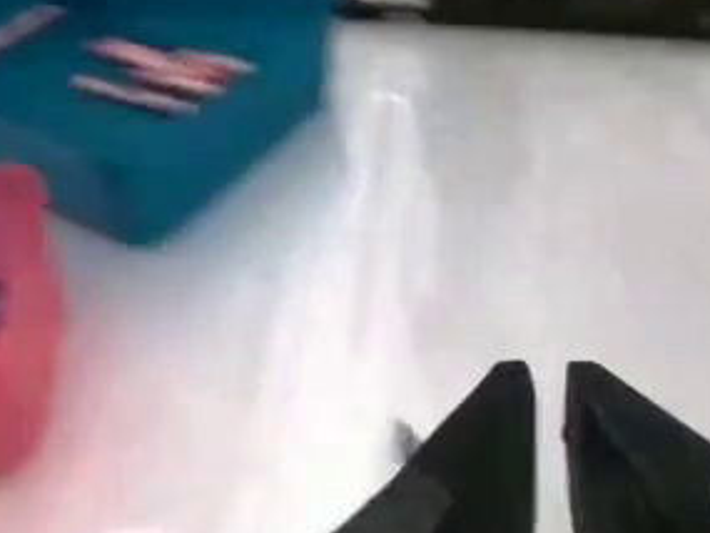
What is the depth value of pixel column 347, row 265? Close to 45.1 cm.
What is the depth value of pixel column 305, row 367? Close to 40.2 cm.
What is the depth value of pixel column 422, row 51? Close to 60.6 cm.
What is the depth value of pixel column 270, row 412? Close to 38.5 cm.
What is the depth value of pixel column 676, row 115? Close to 53.8 cm.
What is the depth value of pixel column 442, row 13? Close to 60.3 cm.
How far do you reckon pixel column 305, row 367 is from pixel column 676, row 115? It comes to 32.2 cm.
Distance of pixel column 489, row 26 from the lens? Its depth is about 61.4 cm.
